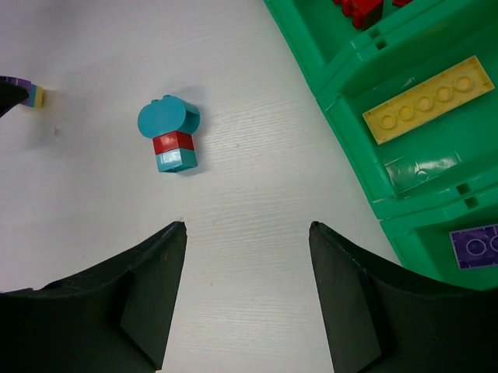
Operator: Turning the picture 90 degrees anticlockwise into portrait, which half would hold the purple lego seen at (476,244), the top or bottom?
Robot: top
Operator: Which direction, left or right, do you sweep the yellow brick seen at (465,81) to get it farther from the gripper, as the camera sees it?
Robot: right
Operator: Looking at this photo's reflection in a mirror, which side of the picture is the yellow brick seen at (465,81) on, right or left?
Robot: left
